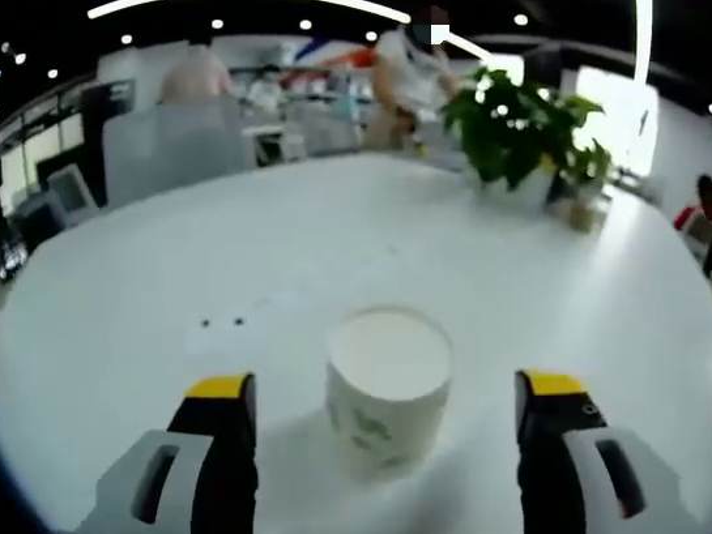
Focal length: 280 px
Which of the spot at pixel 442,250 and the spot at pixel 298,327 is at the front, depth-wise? The spot at pixel 298,327 is in front.
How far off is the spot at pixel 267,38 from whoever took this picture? Estimated at 336.9 cm.
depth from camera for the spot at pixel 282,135 The spot at pixel 282,135 sits about 217.4 cm away.
